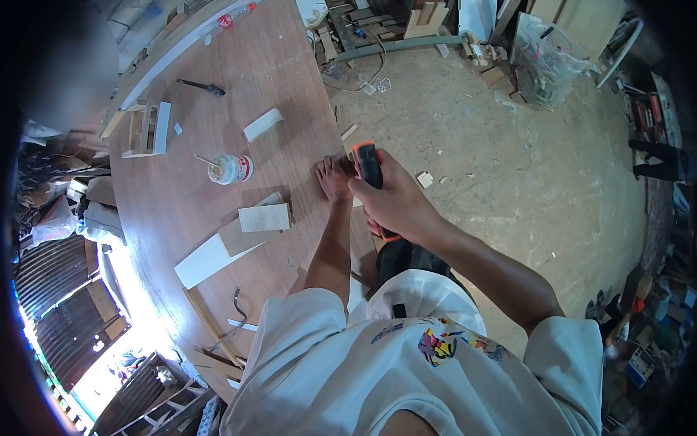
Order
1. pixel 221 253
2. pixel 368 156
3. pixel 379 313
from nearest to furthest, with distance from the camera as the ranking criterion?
pixel 368 156
pixel 379 313
pixel 221 253

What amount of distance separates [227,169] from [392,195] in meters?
0.453

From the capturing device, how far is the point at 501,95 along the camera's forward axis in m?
1.127

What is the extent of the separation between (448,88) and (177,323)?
2.014 m

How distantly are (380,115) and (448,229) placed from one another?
1204 millimetres

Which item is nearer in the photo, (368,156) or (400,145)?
(368,156)

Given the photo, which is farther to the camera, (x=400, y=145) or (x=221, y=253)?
(x=400, y=145)

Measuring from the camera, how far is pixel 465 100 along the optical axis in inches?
45.75

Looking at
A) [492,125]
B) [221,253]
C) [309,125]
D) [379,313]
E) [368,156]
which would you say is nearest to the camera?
[368,156]

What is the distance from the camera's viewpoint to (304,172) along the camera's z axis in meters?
0.612

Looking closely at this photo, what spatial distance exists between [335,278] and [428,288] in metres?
0.234

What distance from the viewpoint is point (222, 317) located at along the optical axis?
2.487ft

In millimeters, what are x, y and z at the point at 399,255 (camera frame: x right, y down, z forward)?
(120, 89, 524)

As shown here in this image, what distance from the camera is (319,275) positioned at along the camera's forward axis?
1.130ft

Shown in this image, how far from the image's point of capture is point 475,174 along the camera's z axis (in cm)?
127.4

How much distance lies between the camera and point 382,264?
21.30 inches

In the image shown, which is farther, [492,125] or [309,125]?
[492,125]

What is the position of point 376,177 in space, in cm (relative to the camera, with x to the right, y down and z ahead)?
(3.2, -4.5, 25.3)

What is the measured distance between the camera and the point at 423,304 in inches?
17.43

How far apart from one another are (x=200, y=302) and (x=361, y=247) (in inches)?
28.27

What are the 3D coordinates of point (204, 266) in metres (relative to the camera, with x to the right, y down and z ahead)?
(-0.524, 0.169, 0.691)

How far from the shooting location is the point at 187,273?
0.710 meters

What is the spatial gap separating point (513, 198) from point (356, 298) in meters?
1.315
